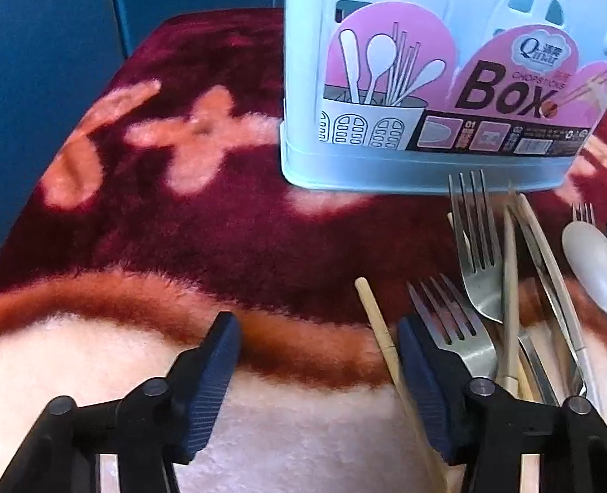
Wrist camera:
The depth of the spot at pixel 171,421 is 0.07 meters.
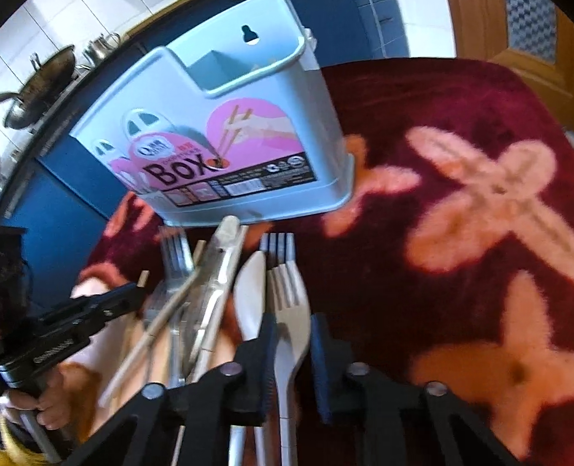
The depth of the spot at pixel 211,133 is 0.13 meters.
